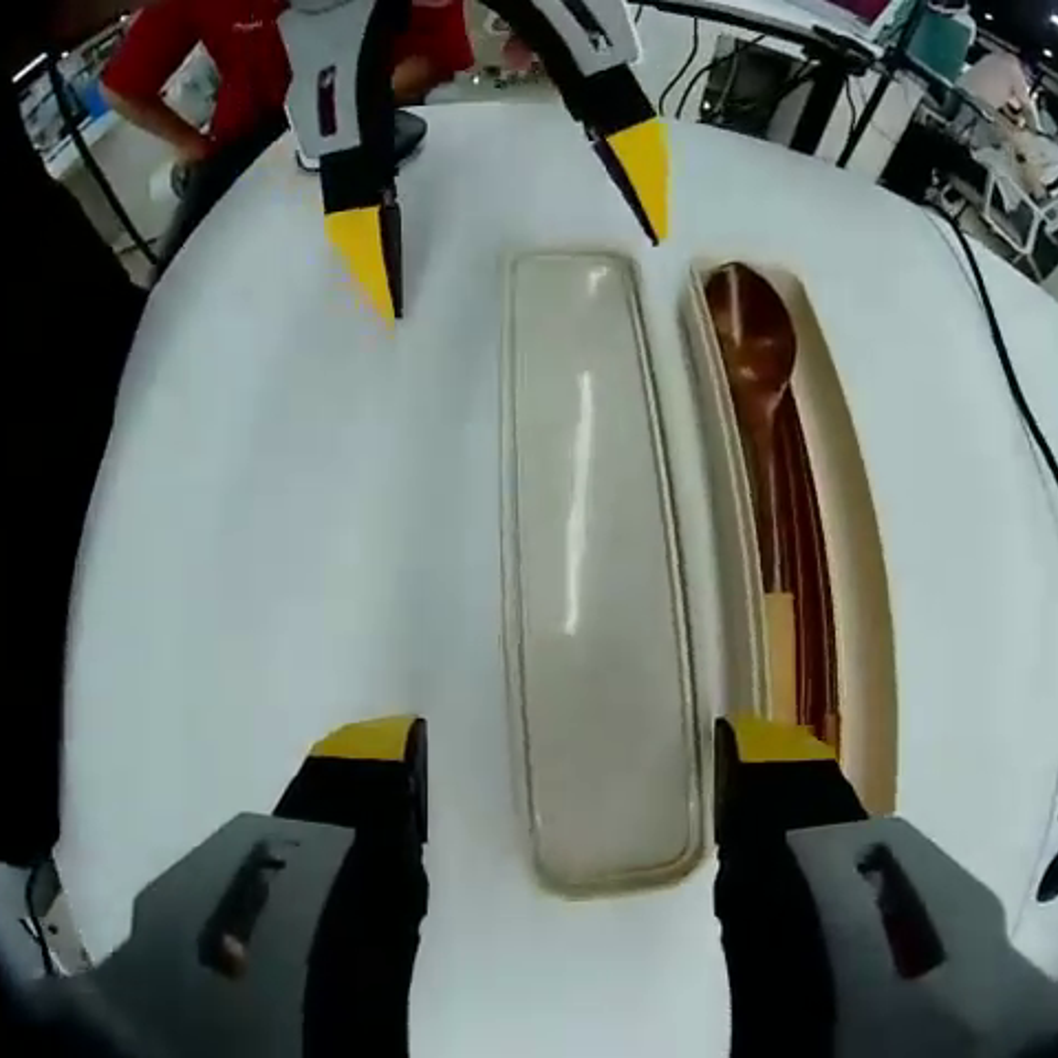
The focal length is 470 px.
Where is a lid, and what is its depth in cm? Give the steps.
Pixel: (591, 574)
Opposite edges: (506, 581), (677, 560)
Span in the image = sqrt((677 - 506)^2 + (581 - 560)^2) = 172 px
True span ≈ 5.3 cm
Depth = focal length * true span / span in the image = 470 * 5.3 / 172 = 14.5 cm
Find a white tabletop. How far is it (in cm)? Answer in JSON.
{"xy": [270, 552], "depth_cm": 13.8}
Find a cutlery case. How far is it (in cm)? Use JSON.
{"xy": [869, 640], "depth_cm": 12.3}
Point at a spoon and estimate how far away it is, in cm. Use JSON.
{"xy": [768, 444], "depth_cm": 14.7}
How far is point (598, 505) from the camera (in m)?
0.147
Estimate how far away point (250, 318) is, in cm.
17.0
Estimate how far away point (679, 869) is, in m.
0.110
